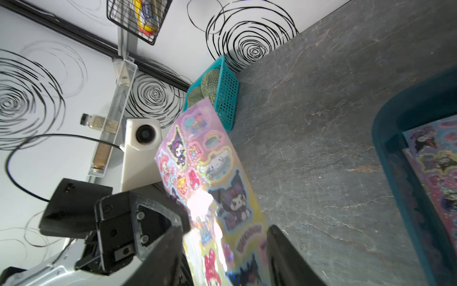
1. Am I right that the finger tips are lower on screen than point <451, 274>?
No.
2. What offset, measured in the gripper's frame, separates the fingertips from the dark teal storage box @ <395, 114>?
207 mm right / 29 mm up / 126 mm forward.
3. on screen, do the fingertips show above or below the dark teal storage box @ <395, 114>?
Below.
